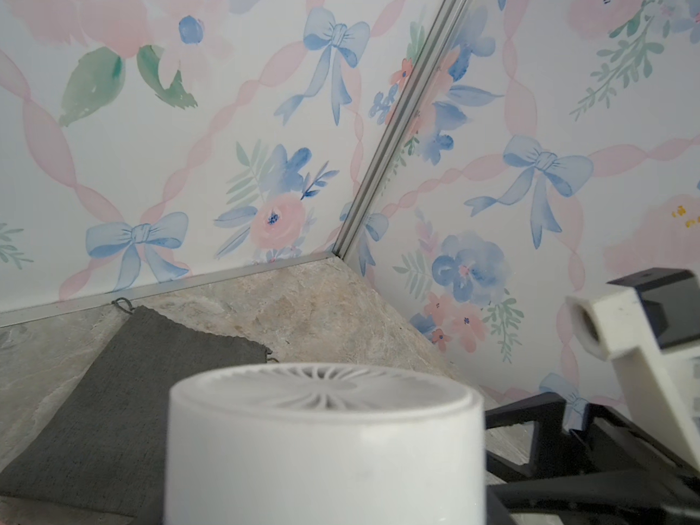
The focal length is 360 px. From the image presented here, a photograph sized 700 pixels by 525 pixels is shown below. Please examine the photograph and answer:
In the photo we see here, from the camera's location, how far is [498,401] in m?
0.774

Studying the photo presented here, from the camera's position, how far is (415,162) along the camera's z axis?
811 mm

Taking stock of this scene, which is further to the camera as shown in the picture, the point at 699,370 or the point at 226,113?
the point at 226,113

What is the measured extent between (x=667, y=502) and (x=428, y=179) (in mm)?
707

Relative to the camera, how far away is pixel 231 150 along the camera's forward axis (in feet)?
1.795

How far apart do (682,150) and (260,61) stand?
611 millimetres

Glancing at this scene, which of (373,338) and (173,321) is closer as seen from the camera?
(173,321)

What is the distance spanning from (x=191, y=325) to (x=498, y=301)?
0.576 metres

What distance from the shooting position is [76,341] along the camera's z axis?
41.0cm

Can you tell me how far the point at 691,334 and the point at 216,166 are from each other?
534mm

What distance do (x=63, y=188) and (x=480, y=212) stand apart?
2.233 feet

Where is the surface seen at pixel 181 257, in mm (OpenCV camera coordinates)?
(-280, -6, 580)

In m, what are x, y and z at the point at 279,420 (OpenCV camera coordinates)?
(-0.011, 0.023, 0.054)

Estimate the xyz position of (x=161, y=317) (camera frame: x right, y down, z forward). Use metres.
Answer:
(-0.257, 0.071, 0.473)

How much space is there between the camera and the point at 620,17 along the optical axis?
594 mm

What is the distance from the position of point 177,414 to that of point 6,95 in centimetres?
42.7

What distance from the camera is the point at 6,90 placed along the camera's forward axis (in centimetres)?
32.2

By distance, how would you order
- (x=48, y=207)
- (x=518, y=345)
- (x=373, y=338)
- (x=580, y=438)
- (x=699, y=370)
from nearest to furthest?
1. (x=699, y=370)
2. (x=580, y=438)
3. (x=48, y=207)
4. (x=373, y=338)
5. (x=518, y=345)

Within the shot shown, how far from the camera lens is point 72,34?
0.338 metres

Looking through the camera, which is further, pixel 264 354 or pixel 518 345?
pixel 518 345

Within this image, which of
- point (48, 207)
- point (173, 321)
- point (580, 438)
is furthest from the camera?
point (173, 321)

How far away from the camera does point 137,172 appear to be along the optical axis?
0.455 meters

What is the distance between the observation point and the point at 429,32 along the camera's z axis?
0.738 m
